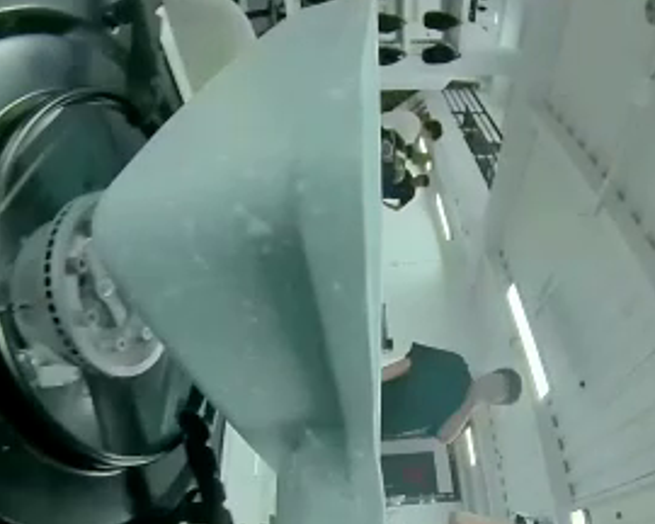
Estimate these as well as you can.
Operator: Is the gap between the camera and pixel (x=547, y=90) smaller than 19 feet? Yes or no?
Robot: Yes.
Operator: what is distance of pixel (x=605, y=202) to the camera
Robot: Around 7.5 feet.
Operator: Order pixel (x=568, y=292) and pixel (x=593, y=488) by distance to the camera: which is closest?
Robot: Pixel (x=593, y=488).
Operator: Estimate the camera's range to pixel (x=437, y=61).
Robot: Around 9.0 feet.
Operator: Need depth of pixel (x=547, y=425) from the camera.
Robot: Around 9.8 feet.
